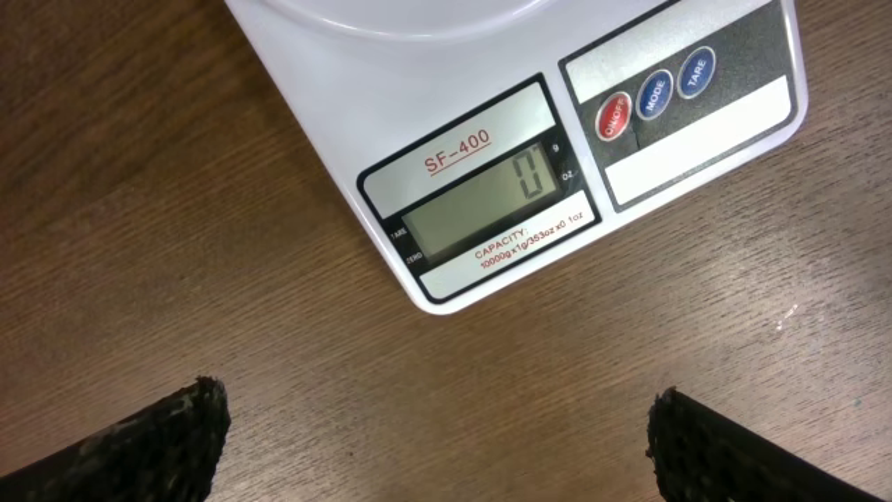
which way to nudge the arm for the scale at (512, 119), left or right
right
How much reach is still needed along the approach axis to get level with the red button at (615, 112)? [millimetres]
82
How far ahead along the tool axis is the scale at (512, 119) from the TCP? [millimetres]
78
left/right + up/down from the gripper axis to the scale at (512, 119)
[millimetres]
right: 22, up: 47
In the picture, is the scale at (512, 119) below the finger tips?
no
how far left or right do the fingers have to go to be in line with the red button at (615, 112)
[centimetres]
right: 5.6
